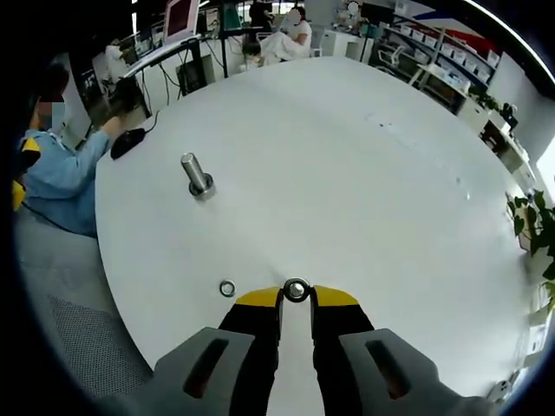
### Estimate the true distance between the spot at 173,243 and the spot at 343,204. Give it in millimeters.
228 millimeters

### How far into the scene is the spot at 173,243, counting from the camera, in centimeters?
19.6 centimeters, roughly.

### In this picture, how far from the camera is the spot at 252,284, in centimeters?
The depth is 17.9 centimeters.

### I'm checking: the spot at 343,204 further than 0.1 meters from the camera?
yes

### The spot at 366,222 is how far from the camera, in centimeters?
It's about 22.3 centimeters away.

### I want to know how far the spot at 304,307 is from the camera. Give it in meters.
0.169 meters.

